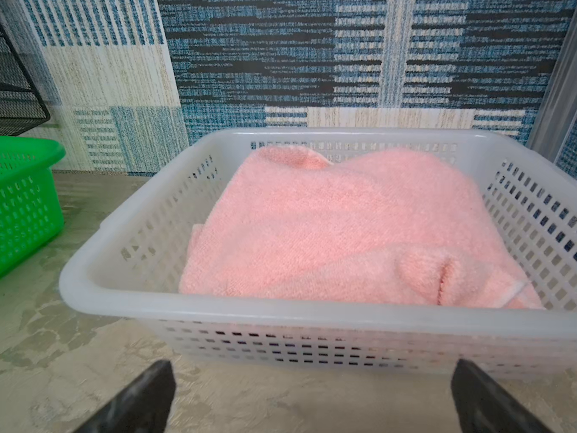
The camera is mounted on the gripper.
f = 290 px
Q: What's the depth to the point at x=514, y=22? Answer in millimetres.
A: 347 millimetres
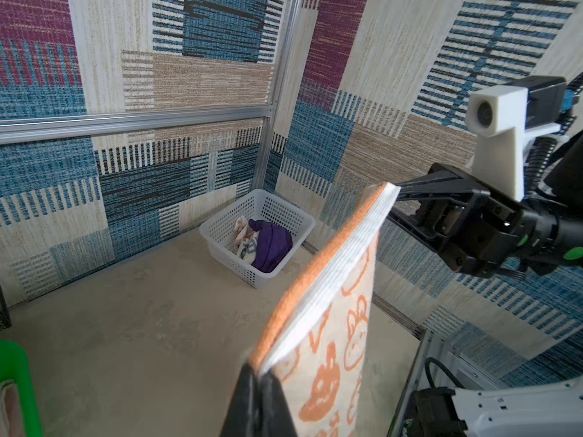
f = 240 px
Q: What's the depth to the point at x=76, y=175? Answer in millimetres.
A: 479 millimetres
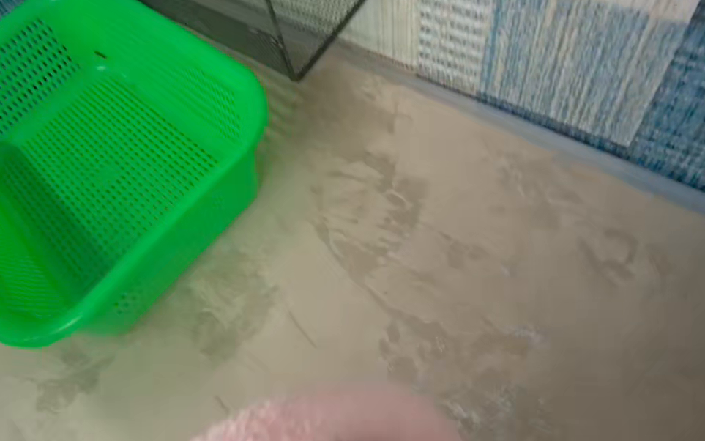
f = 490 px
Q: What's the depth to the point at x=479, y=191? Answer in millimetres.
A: 424 millimetres
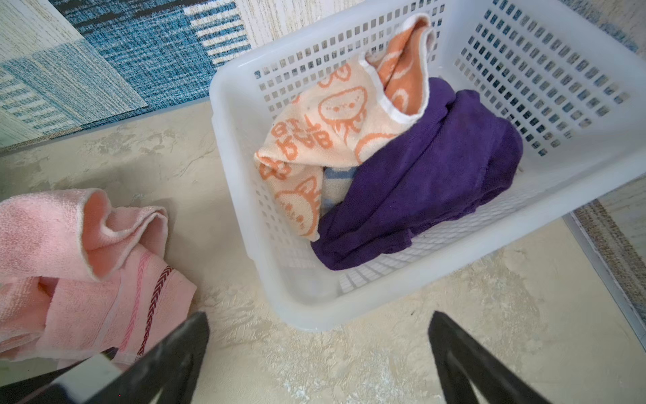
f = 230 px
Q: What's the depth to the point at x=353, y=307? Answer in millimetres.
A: 148 millimetres
